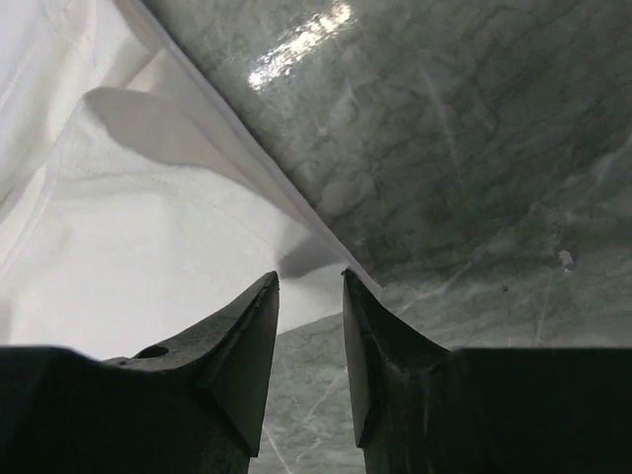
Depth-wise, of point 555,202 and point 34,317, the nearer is point 555,202.
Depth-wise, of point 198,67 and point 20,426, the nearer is point 20,426.
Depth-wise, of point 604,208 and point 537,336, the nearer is point 604,208.
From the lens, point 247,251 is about 0.16 m away.
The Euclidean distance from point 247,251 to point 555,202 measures 0.11 m.
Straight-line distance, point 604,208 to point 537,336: 0.06 m.
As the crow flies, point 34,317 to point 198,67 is 0.22 m.
